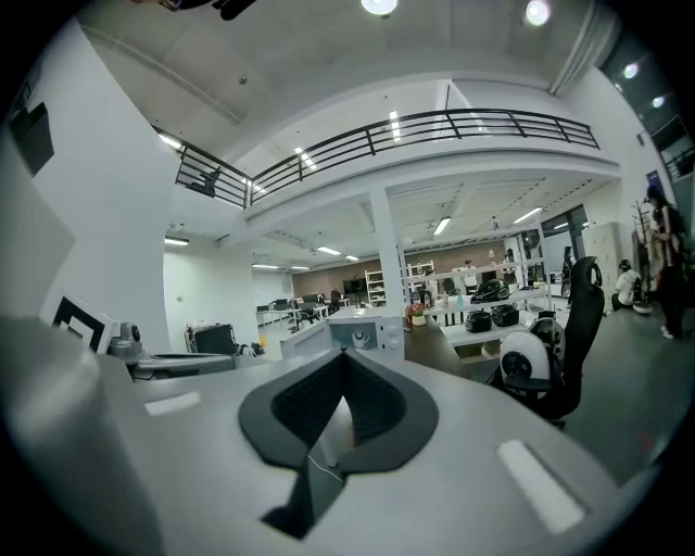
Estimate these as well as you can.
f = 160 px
Q1. Compute the norm of the vector from the spot at pixel (389, 236) to the spot at pixel (490, 210). (Unit: feet)
A1. 11.3

Q2. Compute the norm of the vector from the spot at pixel (232, 151) to the spot at pixel (281, 342). (Unit: feet)
A2. 15.8

Q3. Compute the norm of the vector from the spot at pixel (363, 324) to the spot at pixel (432, 303). (Unit: feet)
A3. 4.6

Q4. Looking at this photo, is the spot at pixel (265, 144) farther from the camera than the spot at pixel (389, 236)? True or false?
A4. true

Q5. Quick one: depth of the spot at pixel (232, 151)? (Unit: feet)
A5. 9.9

Q6. is the camera less than 5 ft away from the spot at pixel (432, 303)
True or false?
A6. false

Q7. Quick sanity check: the spot at pixel (281, 342) more than 4.4 ft out from the camera? True or false?
A7. false

Q8. Guess how far the spot at pixel (490, 210) is from the lens. (Unit: feet)
A8. 10.2

